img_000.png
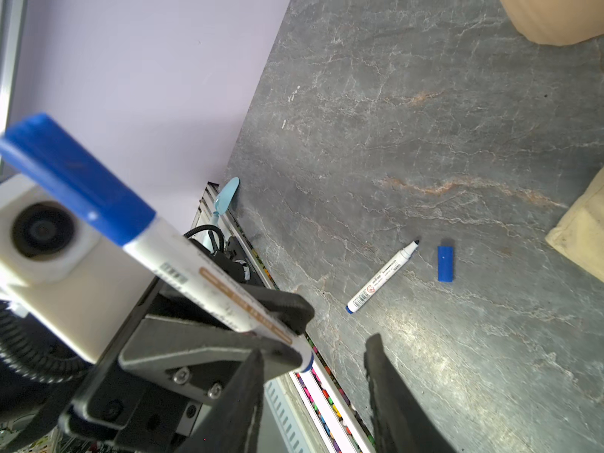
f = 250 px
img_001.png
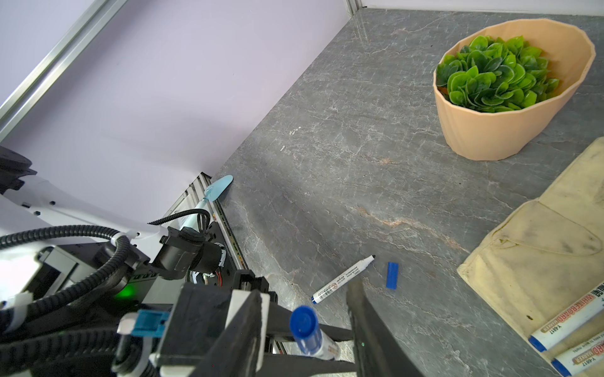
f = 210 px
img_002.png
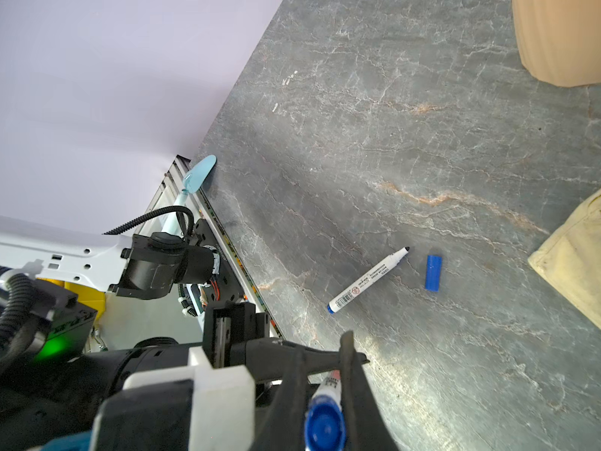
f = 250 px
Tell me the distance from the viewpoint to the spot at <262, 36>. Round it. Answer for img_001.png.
23 inches, roughly.
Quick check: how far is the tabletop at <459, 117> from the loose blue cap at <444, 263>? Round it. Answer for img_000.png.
Straight line: 6 inches.
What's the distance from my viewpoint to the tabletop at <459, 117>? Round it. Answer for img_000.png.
I'd estimate 10 inches.
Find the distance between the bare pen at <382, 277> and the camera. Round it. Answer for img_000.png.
That's 12 inches.
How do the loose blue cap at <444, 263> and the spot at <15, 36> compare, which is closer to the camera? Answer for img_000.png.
The loose blue cap at <444, 263> is nearer.
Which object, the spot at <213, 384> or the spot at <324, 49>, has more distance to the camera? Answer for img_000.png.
Looks like the spot at <324, 49>.
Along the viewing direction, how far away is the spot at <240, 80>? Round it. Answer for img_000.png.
It's roughly 24 inches from the lens.
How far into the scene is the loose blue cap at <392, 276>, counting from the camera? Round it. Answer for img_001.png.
Looks like 12 inches.
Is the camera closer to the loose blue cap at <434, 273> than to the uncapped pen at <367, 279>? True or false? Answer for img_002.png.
true
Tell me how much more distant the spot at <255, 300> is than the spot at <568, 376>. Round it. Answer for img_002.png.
It's 9 inches deeper.
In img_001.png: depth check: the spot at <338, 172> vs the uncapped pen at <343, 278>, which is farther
The spot at <338, 172> is further.
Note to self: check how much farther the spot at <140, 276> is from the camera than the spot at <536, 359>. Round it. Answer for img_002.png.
My estimate is 7 inches.
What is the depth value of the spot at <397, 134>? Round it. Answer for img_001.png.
Roughly 16 inches.
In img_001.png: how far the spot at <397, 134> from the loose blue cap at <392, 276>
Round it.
About 10 inches apart.
